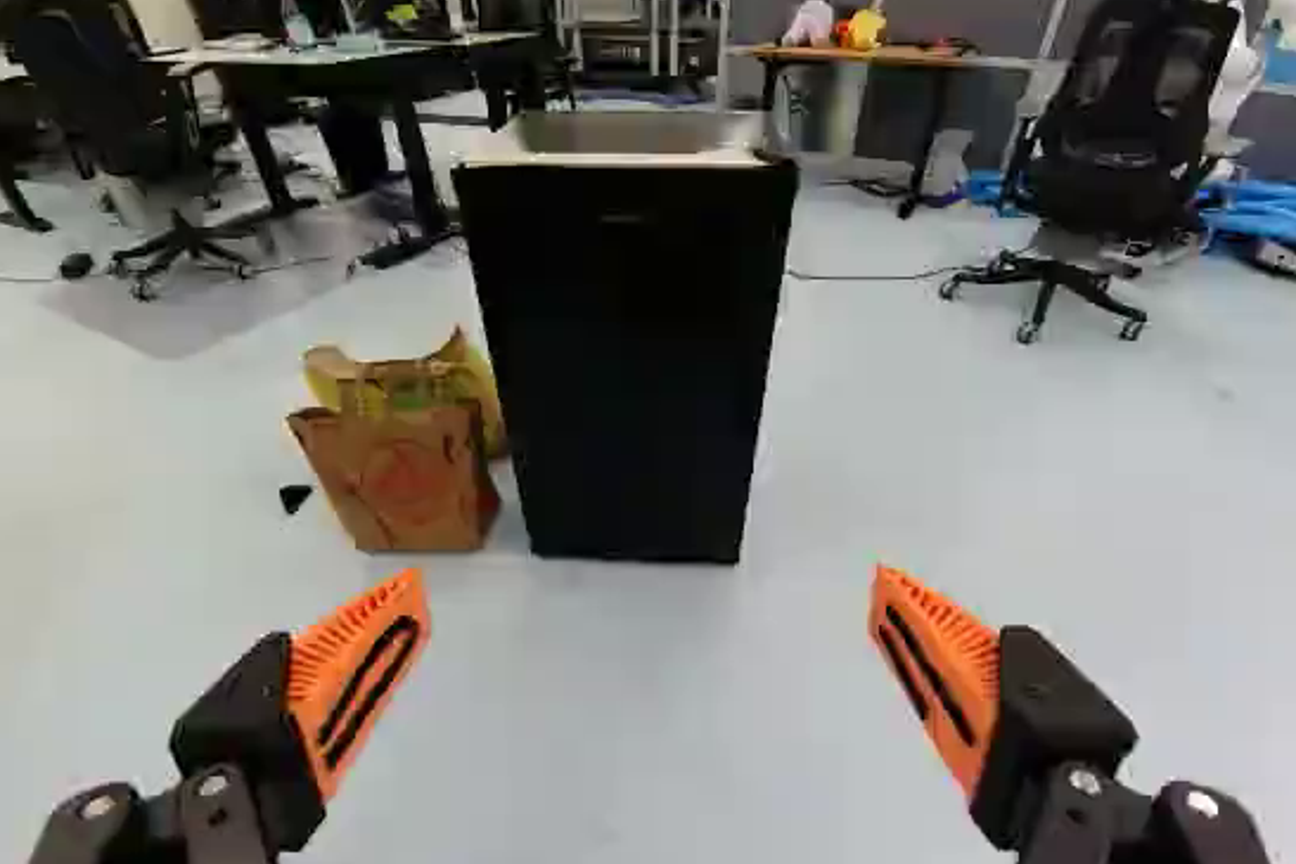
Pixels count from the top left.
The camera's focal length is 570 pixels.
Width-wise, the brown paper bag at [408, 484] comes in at 33.4 centimetres.
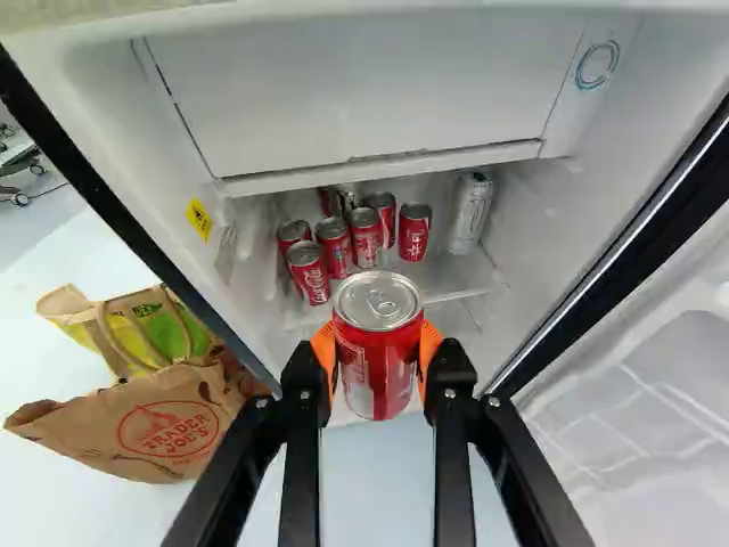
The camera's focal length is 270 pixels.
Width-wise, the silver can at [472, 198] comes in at 6.0 centimetres.
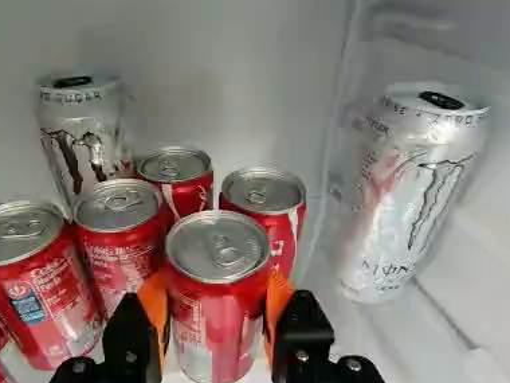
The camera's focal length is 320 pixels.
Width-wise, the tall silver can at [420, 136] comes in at 6.3 centimetres.
